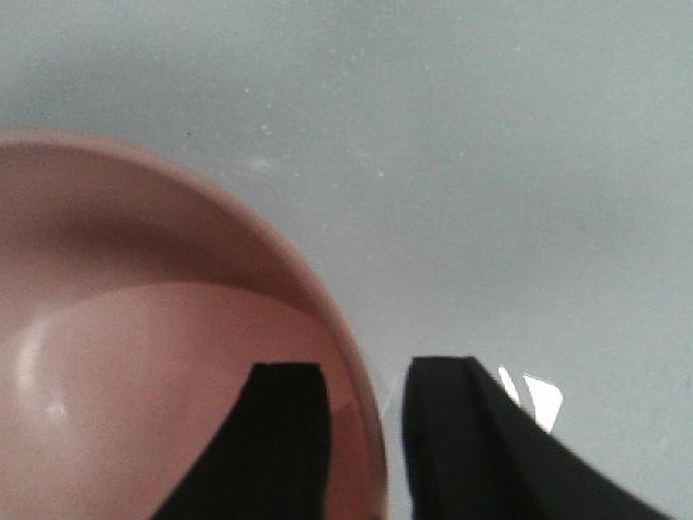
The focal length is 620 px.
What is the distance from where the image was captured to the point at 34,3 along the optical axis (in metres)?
0.174

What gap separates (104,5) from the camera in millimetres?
172

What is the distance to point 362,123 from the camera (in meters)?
0.167

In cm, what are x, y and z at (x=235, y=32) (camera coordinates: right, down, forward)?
(-3.0, -6.2, 16.8)

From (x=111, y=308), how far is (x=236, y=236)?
0.042 meters

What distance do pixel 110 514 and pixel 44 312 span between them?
0.054m

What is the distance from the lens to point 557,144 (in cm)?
16.3

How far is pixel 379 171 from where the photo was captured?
0.168 metres

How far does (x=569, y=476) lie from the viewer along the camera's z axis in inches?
2.98

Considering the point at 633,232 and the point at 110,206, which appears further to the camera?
the point at 633,232

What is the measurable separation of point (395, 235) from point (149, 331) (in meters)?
0.070

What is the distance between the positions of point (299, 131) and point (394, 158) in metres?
0.027

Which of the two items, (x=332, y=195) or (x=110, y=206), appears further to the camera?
(x=332, y=195)

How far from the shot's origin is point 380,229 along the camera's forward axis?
0.170 m

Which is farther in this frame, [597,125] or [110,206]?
[597,125]

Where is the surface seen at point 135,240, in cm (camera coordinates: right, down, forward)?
(-5.1, -0.5, 15.1)

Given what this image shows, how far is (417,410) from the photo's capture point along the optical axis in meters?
0.098

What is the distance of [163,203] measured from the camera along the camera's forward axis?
0.462 ft

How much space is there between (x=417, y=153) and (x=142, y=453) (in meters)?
0.107

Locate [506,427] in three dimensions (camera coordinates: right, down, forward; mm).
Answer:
(22, 23, 87)

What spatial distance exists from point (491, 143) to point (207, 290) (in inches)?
3.33
